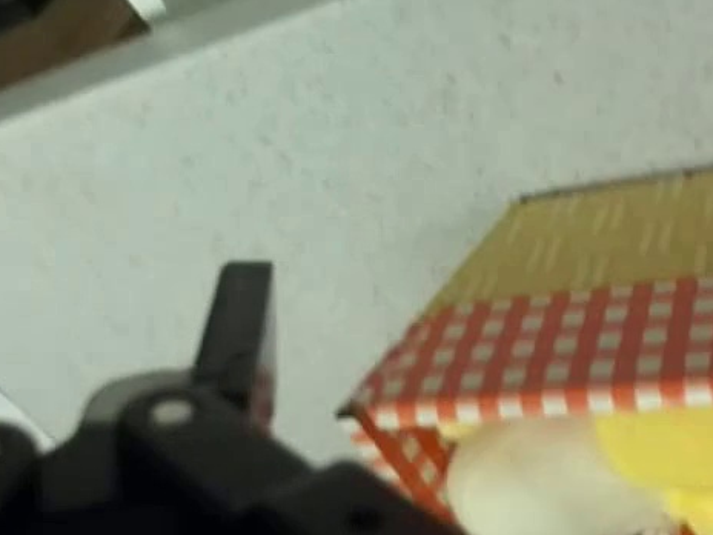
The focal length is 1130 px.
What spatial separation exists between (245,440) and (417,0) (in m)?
0.216

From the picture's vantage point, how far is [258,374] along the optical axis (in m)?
0.131

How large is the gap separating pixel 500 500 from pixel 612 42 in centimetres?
12.4

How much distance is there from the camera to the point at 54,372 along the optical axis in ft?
1.611

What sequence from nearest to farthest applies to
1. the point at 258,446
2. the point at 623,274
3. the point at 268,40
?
the point at 258,446
the point at 623,274
the point at 268,40

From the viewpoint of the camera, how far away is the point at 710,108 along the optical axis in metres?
0.309

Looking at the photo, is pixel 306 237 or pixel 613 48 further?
pixel 306 237

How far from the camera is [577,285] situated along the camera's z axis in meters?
0.289

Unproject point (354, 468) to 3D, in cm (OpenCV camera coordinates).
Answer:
(0.0, 1.7, 10.1)

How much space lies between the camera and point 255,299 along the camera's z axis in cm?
14.5

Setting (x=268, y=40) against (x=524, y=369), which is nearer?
(x=524, y=369)

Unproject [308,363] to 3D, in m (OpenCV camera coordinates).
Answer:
(-0.019, 0.036, 0.437)

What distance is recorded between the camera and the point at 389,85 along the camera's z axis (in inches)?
13.02

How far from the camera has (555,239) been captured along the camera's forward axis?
1.035 feet

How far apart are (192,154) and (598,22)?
0.144 m

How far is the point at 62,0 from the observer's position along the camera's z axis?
21.12 inches

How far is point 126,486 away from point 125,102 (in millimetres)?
266

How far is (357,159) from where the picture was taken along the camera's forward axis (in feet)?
1.165

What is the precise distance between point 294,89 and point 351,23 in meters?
0.032

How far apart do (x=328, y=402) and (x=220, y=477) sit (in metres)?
0.346

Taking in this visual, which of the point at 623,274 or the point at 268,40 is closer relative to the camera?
the point at 623,274

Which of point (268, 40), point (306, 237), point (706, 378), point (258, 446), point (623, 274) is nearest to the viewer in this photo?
point (258, 446)

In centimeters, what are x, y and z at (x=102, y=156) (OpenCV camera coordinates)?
(-8.7, -3.9, 38.5)
